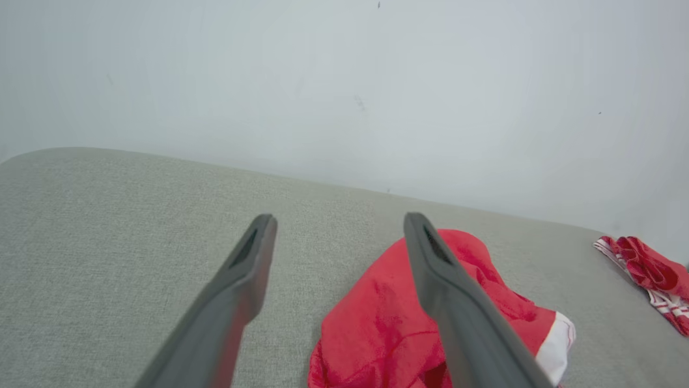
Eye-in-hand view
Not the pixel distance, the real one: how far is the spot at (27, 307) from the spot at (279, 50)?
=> 18.8 inches
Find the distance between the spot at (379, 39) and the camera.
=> 21.9 inches
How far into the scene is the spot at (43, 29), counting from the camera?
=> 17.8 inches
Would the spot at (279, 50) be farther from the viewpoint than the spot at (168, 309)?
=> yes
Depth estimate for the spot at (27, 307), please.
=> 7.9 inches
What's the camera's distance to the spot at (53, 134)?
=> 21.0 inches
